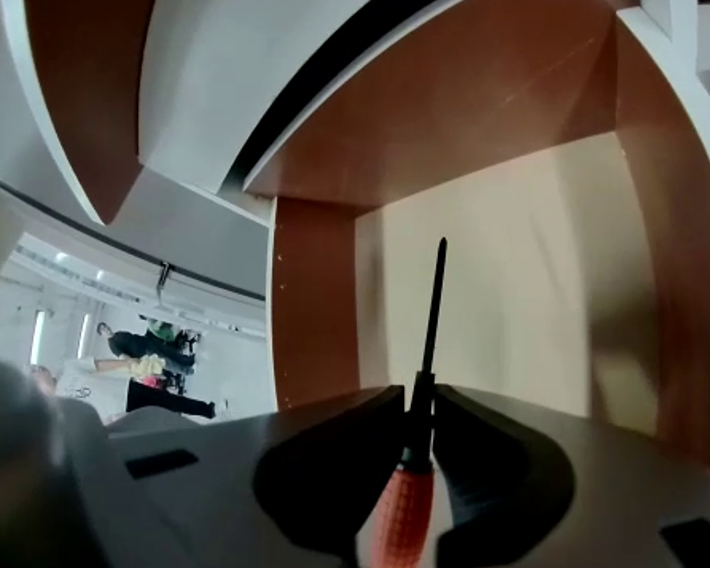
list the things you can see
screwdriver, black gripper fingers, brown and white furniture, people
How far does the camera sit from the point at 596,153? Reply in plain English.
Roughly 95 mm.
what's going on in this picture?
a black gripper is holding a tool with a reddish handle and a thin dark shaft in front of a brown-sided compartment, with people in a bright room off to the left.
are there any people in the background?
yes, off to the left
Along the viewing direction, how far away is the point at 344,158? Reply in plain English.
It's about 171 mm away.
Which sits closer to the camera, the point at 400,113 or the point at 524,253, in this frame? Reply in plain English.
The point at 400,113.
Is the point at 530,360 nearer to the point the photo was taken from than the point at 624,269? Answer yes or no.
no
